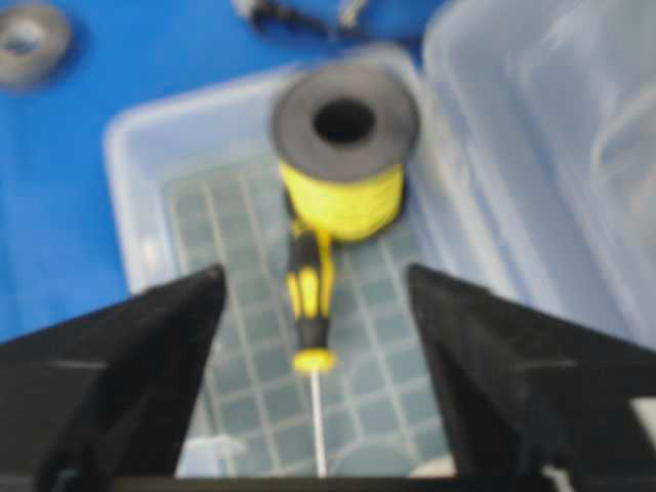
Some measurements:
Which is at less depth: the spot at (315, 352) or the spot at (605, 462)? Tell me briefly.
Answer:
The spot at (605, 462) is closest.
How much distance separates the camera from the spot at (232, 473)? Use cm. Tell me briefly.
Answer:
Roughly 39.0 centimeters from the viewpoint.
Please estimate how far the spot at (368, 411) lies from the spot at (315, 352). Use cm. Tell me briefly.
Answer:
Looks like 4.6 centimeters.
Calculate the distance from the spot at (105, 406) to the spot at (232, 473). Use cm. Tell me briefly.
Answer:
Somewhere around 31.8 centimeters.
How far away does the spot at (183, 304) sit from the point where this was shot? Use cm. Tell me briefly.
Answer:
12.6 centimeters.
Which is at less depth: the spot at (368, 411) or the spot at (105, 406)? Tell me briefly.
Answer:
The closer one is the spot at (105, 406).
